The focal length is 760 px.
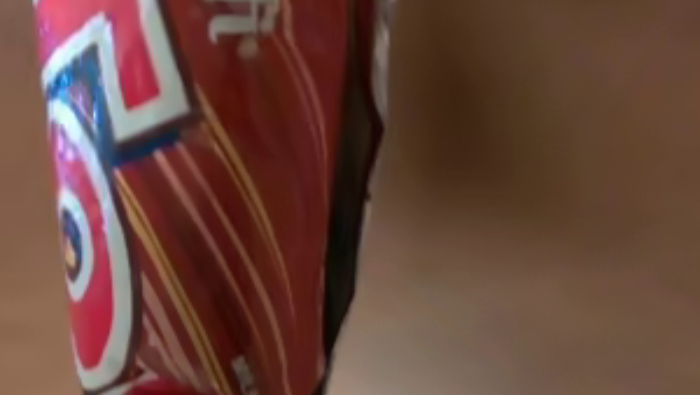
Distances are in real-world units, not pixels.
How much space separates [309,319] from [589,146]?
0.463 feet

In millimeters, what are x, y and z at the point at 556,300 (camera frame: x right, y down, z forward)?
(52, 27, 208)

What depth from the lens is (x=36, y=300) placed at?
0.232 metres

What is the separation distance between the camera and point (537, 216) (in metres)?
0.207

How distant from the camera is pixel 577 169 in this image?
0.205 m

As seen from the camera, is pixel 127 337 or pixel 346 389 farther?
pixel 346 389

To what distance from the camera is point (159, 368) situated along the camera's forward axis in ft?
0.242

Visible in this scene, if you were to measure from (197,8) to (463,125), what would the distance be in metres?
0.141

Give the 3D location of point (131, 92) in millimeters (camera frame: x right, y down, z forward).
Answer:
(-22, -11, 75)

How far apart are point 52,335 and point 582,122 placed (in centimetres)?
16.8

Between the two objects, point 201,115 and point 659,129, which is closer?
point 201,115

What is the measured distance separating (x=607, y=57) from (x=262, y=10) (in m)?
0.145

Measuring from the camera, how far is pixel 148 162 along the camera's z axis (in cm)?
7.4

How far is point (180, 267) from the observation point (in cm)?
7.4

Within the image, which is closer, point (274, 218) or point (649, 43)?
point (274, 218)

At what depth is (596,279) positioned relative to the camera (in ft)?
0.678

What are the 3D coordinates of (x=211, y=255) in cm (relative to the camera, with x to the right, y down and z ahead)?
(-1.4, 0.6, 7.4)

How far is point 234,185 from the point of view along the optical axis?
0.247 feet

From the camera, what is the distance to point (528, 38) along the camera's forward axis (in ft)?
0.673

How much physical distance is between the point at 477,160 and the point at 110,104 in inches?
5.72

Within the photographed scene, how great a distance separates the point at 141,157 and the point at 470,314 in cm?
15.1
